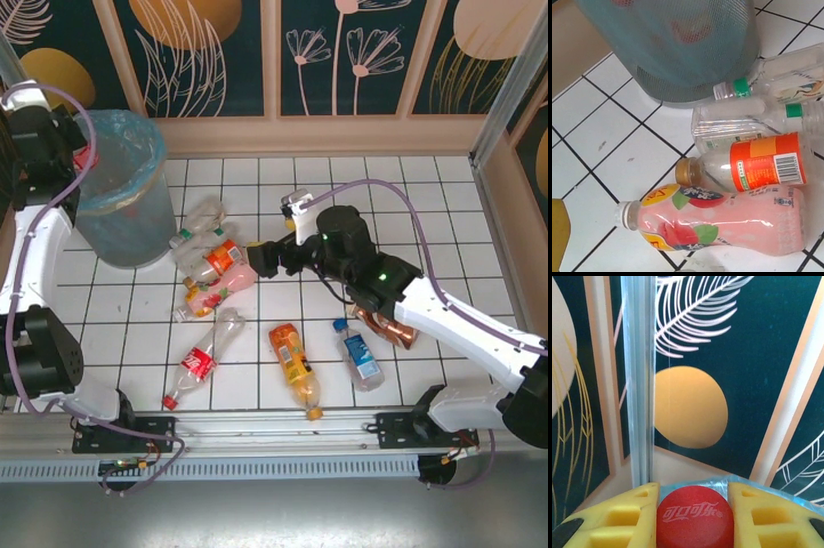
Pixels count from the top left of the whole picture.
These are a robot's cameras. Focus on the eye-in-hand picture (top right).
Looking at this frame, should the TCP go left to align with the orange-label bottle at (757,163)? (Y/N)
N.
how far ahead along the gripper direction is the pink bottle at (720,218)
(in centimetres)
About 15.7 cm along the axis.
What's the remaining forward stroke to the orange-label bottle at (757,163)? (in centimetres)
About 20.6 cm, forward only.
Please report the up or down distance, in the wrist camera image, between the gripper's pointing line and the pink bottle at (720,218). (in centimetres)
Shift 17.3 cm down to line up.
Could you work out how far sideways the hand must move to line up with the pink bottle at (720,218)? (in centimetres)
It comes to 0.2 cm to the left.
